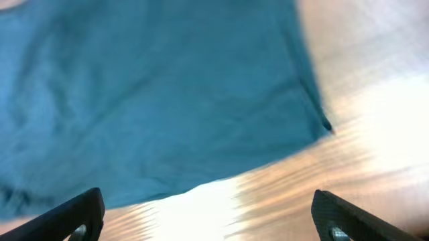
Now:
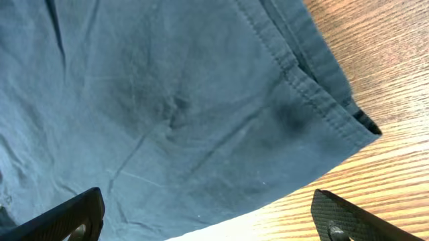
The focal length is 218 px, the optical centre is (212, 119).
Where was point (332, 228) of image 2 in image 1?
on the gripper
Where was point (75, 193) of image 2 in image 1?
[128, 133]
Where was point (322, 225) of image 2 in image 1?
on the gripper
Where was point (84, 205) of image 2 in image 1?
on the gripper
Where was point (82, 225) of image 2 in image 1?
on the gripper
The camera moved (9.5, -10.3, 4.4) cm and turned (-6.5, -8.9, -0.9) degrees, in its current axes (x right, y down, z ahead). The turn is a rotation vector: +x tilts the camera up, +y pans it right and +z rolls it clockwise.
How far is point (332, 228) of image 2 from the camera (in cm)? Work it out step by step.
In image 1: it moves with the camera, so can't triangulate
Depth: about 8.1 cm
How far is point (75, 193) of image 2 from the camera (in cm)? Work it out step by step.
In image 1: (128, 133)
Lens distortion: small
Corrected for the turn = (128, 133) rotated by (6.5, 8.9, 0.9) degrees = (165, 107)
Disparity in x = 165 - 75 = 90 px
Pixels from centre = 165 - 212 = -47 px
Depth = (focal length * move right - pixels from centre * move ahead) / disparity = (218 * 9.5 - (-47) * 4.4) / 90 = (2071 - (-206.8)) / 90 = 2277.8 / 90 = 25.3 cm
